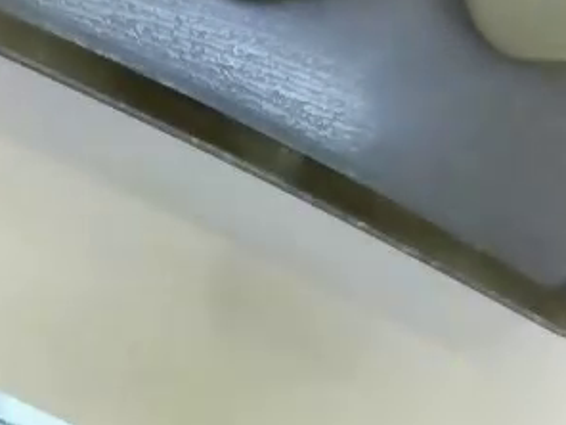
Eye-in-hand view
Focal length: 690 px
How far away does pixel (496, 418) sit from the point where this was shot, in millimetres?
366 millimetres
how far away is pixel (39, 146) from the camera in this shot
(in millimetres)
315 millimetres
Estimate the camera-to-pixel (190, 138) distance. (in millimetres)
305 millimetres
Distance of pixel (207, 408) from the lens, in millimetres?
344 millimetres
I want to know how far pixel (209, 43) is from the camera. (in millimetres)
315 millimetres
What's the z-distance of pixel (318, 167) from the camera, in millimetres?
326 millimetres
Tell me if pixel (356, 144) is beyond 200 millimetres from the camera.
Yes
